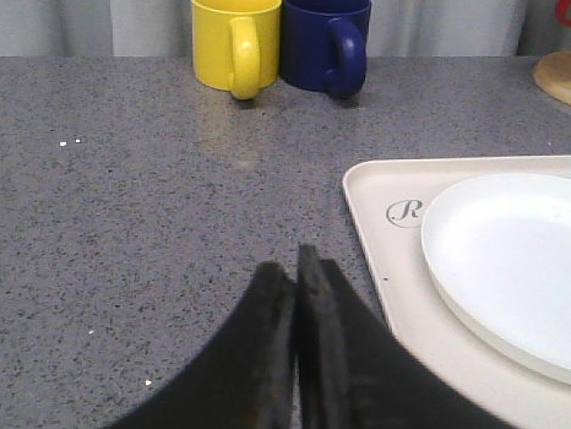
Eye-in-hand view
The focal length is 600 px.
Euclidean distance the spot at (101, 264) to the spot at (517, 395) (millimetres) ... 249
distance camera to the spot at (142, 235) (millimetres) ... 403
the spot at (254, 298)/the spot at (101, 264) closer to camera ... spot at (254, 298)
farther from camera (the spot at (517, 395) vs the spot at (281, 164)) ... spot at (281, 164)
